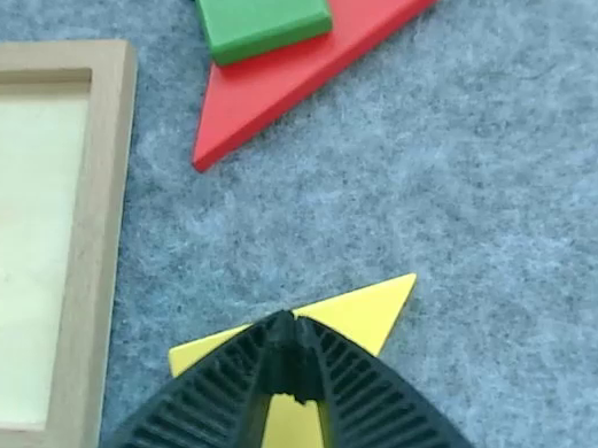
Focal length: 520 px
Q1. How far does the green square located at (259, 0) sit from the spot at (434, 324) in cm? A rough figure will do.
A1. about 10 cm

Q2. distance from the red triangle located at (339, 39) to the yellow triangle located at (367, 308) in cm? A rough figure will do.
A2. about 8 cm

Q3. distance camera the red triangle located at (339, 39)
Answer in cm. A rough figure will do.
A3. about 15 cm

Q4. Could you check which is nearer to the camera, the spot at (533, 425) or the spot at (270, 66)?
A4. the spot at (533, 425)

